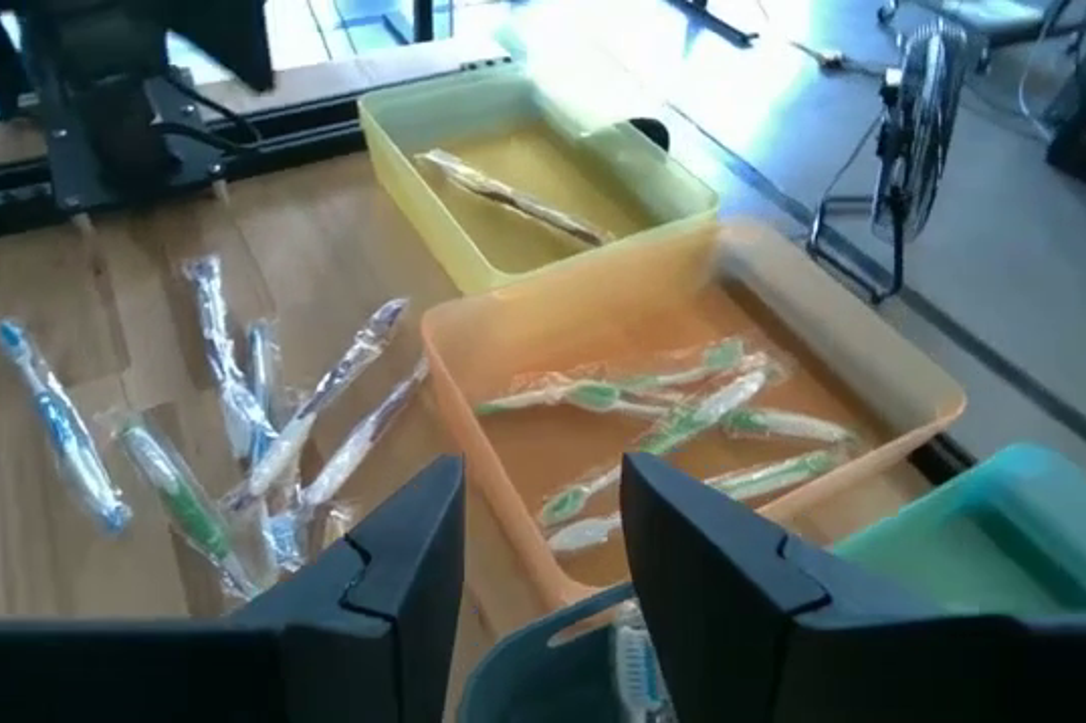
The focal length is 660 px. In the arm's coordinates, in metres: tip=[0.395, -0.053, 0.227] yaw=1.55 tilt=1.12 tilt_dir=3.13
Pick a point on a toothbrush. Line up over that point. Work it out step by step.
Toothbrush: at (85, 475)
Going straight down, the gripper lands: below the picture
Offset right in the picture ~ -0.236 m
Offset up in the picture ~ 0.136 m
Picture right, in the arm's axes = (cos(yaw), sin(yaw)) = (cos(1.55), sin(1.55)) = (0.021, 1.000)
Picture up, in the arm's axes = (-sin(yaw), cos(yaw)) = (-1.000, 0.021)
Move = offset right * picture right + offset up * picture up = -0.236 * (0.021, 1.000) + 0.136 * (-1.000, 0.021) = (-0.141, -0.233) m
Goal = tip + move = (0.395, -0.053) + (-0.141, -0.233) = (0.254, -0.286) m
Distance to move = sqrt((-0.141)**2 + (-0.233)**2) = 0.272 m
Lined up already (within 0.02 m)? 0.272 >= 0.02, so no
